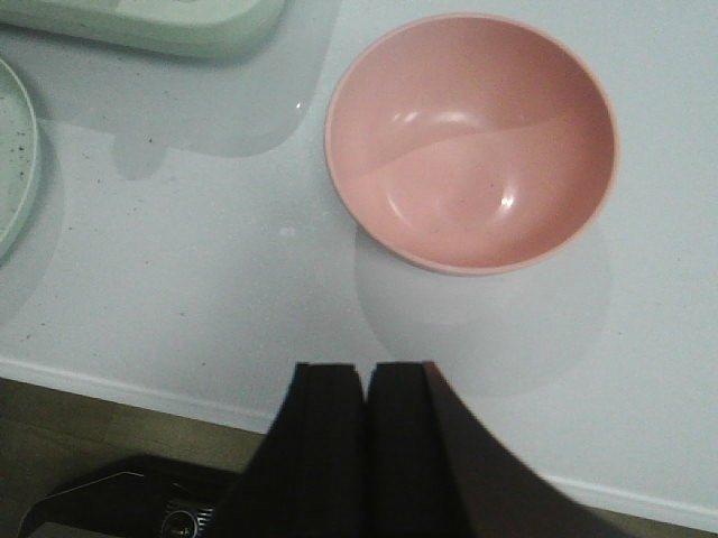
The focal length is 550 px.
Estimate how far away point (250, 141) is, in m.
0.32
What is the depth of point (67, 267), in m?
0.30
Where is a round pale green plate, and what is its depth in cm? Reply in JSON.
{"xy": [18, 123], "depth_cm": 32.0}
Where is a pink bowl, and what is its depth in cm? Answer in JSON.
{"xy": [472, 139], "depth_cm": 30.3}
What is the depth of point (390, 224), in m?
0.28
